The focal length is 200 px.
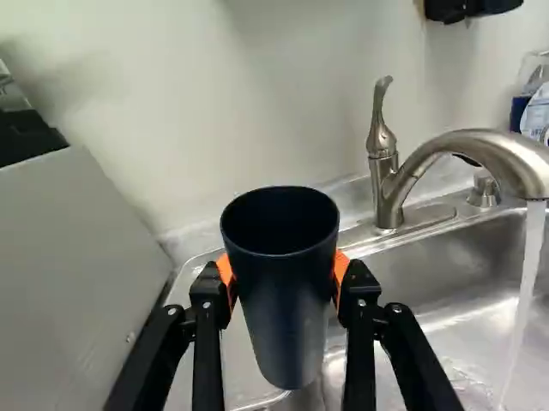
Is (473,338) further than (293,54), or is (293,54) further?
(473,338)

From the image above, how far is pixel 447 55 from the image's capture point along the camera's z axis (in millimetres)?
381

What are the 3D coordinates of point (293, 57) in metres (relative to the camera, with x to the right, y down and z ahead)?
(0.020, -0.278, 0.365)

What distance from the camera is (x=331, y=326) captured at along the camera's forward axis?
445 mm

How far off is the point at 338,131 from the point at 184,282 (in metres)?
0.468

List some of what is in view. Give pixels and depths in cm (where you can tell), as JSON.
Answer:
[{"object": "grey panel", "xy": [74, 257], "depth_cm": 27.8}, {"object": "running water", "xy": [527, 265]}, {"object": "faucet", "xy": [386, 183], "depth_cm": 35.5}, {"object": "steel sink", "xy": [442, 274], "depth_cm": 41.4}, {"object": "metal tray", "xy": [244, 370], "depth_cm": 27.0}, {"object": "dark cup", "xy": [288, 300]}]

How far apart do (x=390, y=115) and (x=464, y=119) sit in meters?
0.174

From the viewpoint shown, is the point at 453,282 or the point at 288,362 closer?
the point at 288,362

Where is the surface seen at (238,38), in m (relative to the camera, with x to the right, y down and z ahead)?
(-0.076, -0.299, 0.346)

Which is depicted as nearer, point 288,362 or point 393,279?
point 288,362

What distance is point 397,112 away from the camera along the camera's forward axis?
42.4cm

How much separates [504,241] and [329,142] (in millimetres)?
393

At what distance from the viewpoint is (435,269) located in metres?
0.409

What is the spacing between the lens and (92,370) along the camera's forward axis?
0.843ft

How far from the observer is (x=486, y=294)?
0.432m

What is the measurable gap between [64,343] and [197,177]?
329 millimetres

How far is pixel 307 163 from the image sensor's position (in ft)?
1.505

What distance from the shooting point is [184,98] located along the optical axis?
0.381 m
